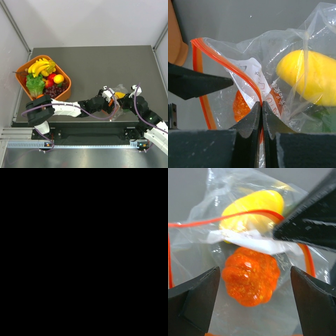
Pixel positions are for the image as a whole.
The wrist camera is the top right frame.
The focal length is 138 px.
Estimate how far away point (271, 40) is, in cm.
26.8
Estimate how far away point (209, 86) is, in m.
0.19
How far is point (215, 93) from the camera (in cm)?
32.5
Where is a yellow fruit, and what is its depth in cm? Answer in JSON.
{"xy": [321, 82], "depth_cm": 17.0}
